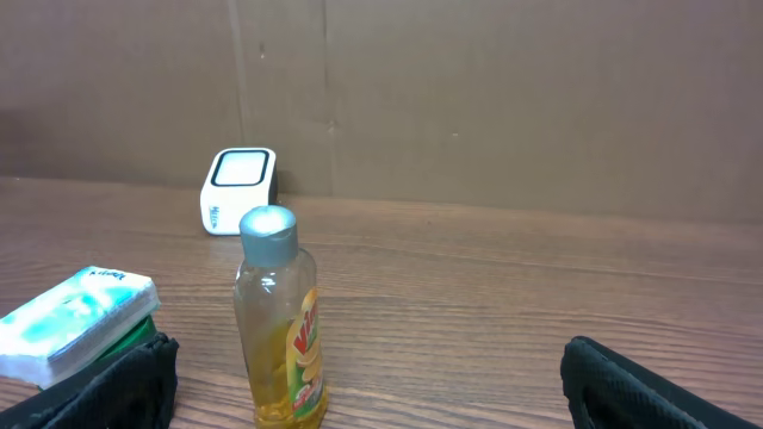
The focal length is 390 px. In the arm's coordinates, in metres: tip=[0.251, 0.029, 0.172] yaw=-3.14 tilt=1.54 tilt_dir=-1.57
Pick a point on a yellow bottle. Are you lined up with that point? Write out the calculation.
Yellow bottle: at (274, 292)
Spot straight below the gripper: below the picture
Gap right in the picture ≈ -0.058 m
Gap up in the picture ≈ 0.103 m
Picture right, in the arm's axes = (cos(yaw), sin(yaw)) = (cos(-3.14), sin(-3.14)) = (-1.000, -0.002)
Picture up, in the arm's axes = (-sin(yaw), cos(yaw)) = (0.002, -1.000)
Move = gap right * picture right + gap up * picture up = -0.058 * (-1.000, -0.002) + 0.103 * (0.002, -1.000) = (0.058, -0.103) m
Target = tip + move = (0.251, 0.029) + (0.058, -0.103) = (0.309, -0.074) m
Distance to move = sqrt(0.058^2 + (-0.103)^2) = 0.118 m
Lined up (within 0.02 m)? 0.118 >= 0.02, so no
